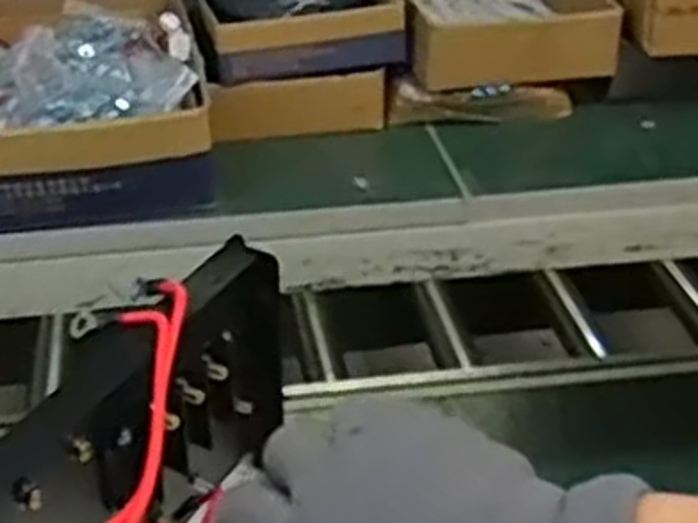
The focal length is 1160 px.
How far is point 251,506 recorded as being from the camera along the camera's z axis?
0.379 metres

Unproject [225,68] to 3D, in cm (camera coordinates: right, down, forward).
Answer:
(-8.4, -13.0, 77.2)

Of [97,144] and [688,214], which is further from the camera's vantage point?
[688,214]

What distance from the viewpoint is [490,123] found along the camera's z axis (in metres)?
0.816

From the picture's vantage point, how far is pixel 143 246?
0.716 metres

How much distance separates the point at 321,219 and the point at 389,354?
1029 millimetres

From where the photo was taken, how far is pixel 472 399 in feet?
3.967

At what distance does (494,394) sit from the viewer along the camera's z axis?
1214 millimetres

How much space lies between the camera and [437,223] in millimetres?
746

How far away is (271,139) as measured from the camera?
792mm

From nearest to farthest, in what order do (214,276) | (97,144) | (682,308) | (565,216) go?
(214,276) → (97,144) → (565,216) → (682,308)

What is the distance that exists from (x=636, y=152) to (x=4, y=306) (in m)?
0.428

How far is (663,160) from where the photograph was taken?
0.788 meters

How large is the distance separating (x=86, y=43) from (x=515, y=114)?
0.315m

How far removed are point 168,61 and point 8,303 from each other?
0.191 metres

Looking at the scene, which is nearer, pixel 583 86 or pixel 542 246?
pixel 542 246

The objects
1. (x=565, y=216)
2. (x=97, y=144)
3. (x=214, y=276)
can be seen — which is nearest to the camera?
(x=214, y=276)

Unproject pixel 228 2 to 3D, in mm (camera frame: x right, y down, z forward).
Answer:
(-88, -189, 831)

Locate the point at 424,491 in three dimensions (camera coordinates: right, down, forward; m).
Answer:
(0.021, 0.066, 0.346)

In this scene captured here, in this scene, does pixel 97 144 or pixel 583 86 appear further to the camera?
pixel 583 86

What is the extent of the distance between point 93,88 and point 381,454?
44.8 cm

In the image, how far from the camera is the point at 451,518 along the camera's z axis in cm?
34.1

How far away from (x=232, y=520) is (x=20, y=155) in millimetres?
363
